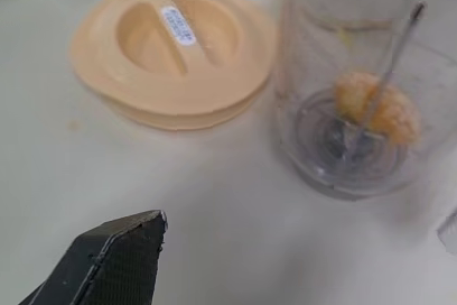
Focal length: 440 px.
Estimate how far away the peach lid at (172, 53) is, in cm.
29.6
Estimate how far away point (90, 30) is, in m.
0.295
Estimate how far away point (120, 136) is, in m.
0.282
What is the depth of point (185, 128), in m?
0.286
